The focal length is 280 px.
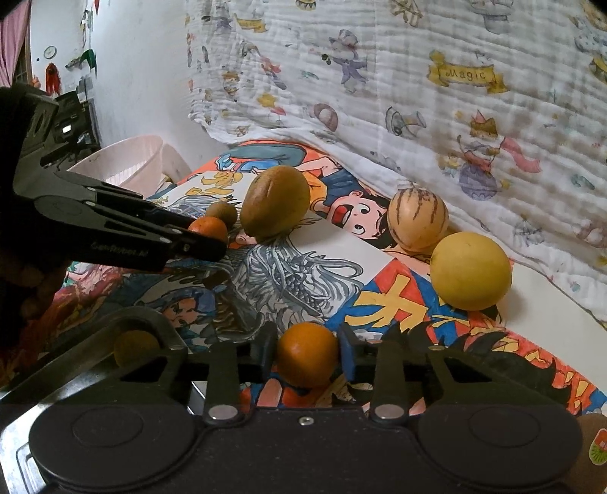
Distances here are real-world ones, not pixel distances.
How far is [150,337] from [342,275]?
14.2 centimetres

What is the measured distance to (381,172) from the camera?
0.917 feet

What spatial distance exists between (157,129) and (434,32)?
93.6 cm

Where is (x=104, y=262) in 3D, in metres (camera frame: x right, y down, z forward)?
(-0.106, 0.000, 0.122)

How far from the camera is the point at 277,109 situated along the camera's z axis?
1.210 feet

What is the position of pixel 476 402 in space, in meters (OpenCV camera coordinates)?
(0.040, 0.033, 0.052)

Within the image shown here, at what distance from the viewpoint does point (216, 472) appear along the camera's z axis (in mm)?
38

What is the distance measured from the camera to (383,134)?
0.869 feet

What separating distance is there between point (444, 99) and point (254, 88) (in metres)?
0.298

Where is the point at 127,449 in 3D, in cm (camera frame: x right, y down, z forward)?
(-3.4, 3.5, 3.7)

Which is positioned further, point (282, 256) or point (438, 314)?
point (282, 256)

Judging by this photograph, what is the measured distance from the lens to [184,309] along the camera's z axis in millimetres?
178

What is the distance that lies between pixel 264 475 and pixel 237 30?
0.512 m

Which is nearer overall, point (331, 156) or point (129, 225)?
point (129, 225)

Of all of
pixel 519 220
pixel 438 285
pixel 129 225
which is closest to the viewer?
pixel 129 225

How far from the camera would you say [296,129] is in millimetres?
350

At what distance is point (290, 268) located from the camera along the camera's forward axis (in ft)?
0.717

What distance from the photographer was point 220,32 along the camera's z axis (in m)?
0.356

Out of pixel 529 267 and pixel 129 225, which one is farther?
pixel 529 267

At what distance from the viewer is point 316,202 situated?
0.284 m

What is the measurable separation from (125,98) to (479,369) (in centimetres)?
154.8

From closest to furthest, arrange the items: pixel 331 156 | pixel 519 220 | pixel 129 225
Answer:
pixel 129 225 → pixel 519 220 → pixel 331 156

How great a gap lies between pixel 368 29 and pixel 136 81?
3.498 feet
